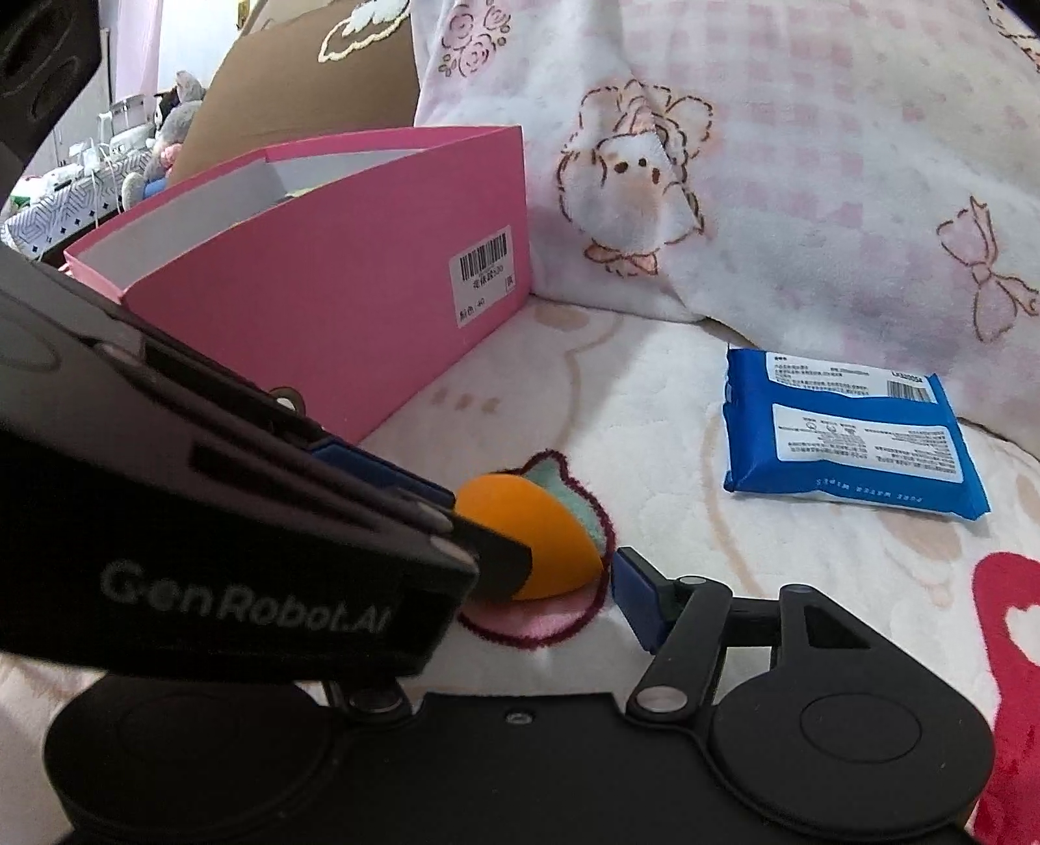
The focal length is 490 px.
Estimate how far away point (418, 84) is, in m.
0.347
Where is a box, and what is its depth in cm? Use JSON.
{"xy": [337, 268], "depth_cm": 16.3}
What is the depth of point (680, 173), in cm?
22.4
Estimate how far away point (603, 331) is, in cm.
25.3
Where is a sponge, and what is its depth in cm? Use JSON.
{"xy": [511, 506], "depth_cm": 14.6}
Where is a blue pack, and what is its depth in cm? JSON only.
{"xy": [810, 426], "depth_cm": 17.0}
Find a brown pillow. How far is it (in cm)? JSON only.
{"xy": [272, 92], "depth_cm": 43.6}
